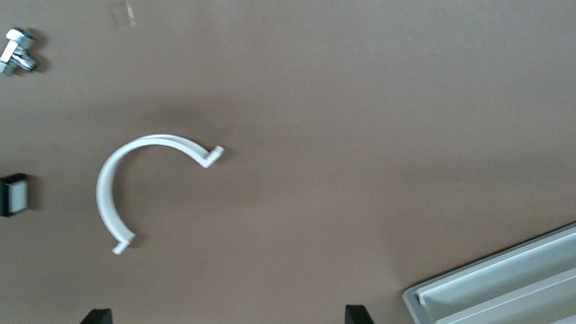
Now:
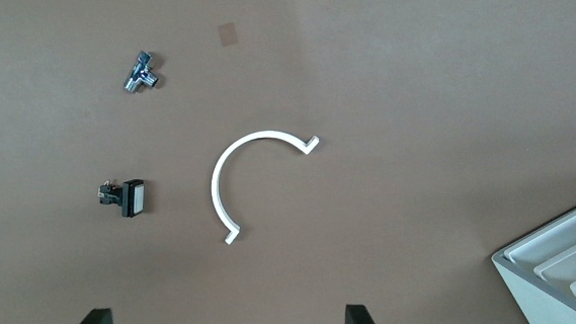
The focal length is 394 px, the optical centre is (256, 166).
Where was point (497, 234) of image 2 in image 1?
[414, 269]
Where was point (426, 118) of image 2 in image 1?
[350, 138]
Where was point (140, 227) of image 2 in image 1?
[18, 226]
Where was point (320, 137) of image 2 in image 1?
[226, 147]
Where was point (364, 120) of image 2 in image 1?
[278, 133]
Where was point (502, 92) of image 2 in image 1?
[441, 116]
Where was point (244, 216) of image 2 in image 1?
[138, 223]
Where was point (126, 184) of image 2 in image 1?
[1, 182]
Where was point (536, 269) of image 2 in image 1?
[438, 323]
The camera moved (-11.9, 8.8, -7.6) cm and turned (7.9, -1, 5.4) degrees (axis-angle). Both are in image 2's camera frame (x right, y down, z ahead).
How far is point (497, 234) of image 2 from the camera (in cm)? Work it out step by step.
Match in image 1: (414, 269)
Lens distortion: small
With the camera's turn undone = (414, 269) rotated by (-7.9, 1, -5.4) degrees = (442, 314)
Parallax in y = 314 − 234 = 80 px
Pixels from centre = 314 − 166 = 148 px
Depth = (focal length × move down − pixels from centre × move ahead) / parallax = (394 × 8.8 − 148 × (-7.6)) / 80 = (3467.2 − (-1124.8)) / 80 = 4592 / 80 = 57.4 cm
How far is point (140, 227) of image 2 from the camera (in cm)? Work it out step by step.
Match in image 1: (18, 226)
Lens distortion: small
With the camera's turn undone = (18, 226) rotated by (-7.9, 1, -5.4) degrees = (29, 305)
Parallax in x = 29 − 140 = -111 px
Pixels from centre = 29 − 256 = -227 px
Depth = (focal length × move right − pixels from centre × move ahead) / parallax = (394 × (-11.9) − (-227) × (-7.6)) / (-111) = (-4688.6 − 1725.2) / (-111) = -6413.8 / (-111) = 57.8 cm
